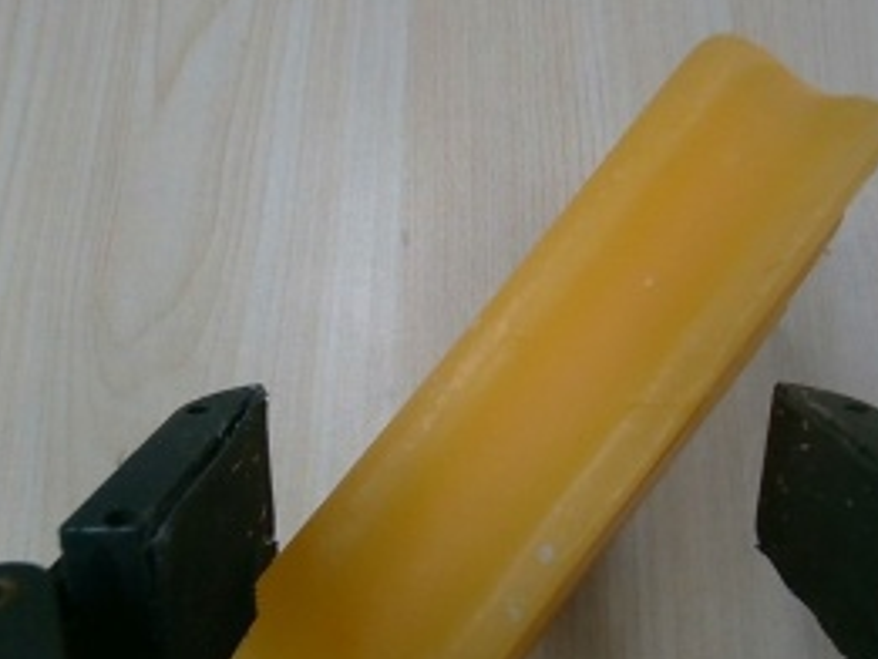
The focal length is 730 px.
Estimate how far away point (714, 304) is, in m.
0.088
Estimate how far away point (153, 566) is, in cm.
6.6
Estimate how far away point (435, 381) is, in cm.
9.1
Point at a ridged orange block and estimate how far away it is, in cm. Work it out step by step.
Pixel: (469, 596)
Edge pixels: (466, 337), (652, 475)
Span in the image = sqrt((652 - 466)^2 + (475 - 337)^2) = 232 px
Actual span ≈ 2.8 cm
Distance from the camera = focal length * actual span / span in the image = 730 * 2.8 / 232 = 8.8 cm
